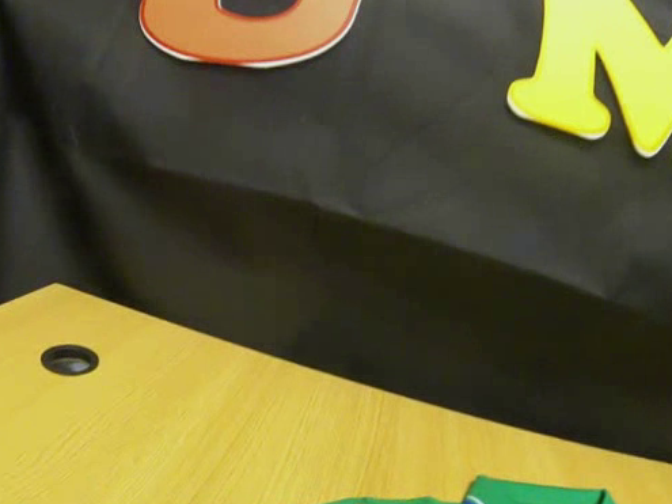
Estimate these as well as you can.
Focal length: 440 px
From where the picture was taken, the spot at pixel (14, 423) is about 22.6 centimeters away.
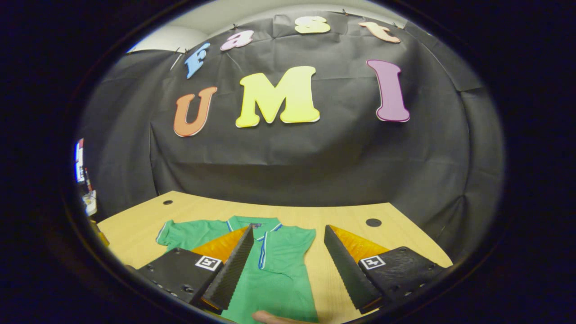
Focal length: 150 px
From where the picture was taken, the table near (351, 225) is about 39.5 centimeters away.
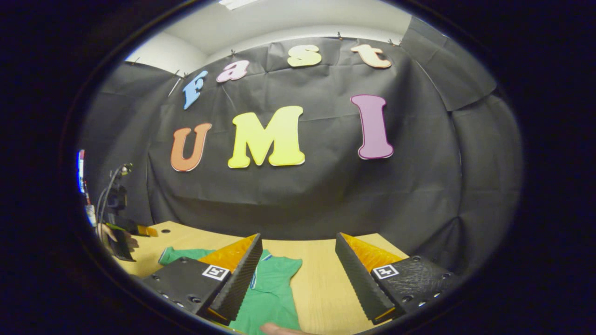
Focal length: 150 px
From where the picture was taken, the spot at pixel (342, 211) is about 57.0 centimeters away.
